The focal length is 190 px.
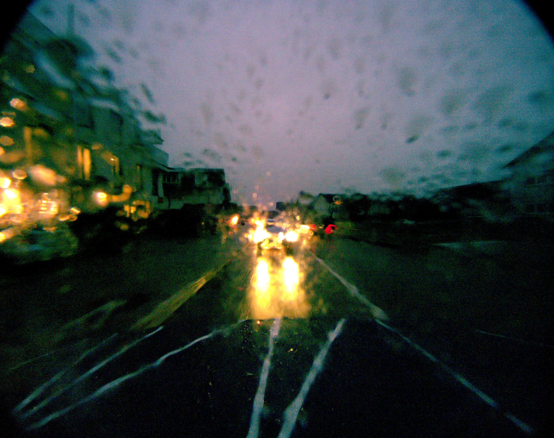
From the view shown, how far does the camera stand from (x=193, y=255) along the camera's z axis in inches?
342

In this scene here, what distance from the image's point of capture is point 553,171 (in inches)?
699

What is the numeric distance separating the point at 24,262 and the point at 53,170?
8.38 metres

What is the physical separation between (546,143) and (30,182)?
123 feet

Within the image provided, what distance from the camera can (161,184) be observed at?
20.2 m

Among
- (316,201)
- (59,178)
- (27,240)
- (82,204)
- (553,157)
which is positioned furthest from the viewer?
(316,201)

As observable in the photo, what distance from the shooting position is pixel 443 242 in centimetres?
903

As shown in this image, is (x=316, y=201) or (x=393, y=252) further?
(x=316, y=201)

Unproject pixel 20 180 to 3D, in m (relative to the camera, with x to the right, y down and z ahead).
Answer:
(-11.02, -1.73, 8.31)

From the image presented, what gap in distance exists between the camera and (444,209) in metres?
39.6

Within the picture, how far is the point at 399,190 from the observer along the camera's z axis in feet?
85.2

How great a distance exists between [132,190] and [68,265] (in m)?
11.7

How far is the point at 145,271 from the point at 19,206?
825cm

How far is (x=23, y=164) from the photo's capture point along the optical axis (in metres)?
8.62

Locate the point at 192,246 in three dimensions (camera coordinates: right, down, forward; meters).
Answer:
(-4.82, 1.43, 10.99)

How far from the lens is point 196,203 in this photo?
31.3 meters

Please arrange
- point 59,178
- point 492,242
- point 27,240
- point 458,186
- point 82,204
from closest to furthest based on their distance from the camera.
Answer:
point 27,240
point 492,242
point 59,178
point 82,204
point 458,186

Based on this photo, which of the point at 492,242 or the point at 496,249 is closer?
the point at 496,249

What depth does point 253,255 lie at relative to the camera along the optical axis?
9070mm

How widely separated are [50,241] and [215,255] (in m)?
5.08

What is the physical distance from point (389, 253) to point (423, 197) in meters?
46.0

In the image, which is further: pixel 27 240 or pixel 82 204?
pixel 82 204

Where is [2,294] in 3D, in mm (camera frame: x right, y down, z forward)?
(-5669, 1504, 3997)
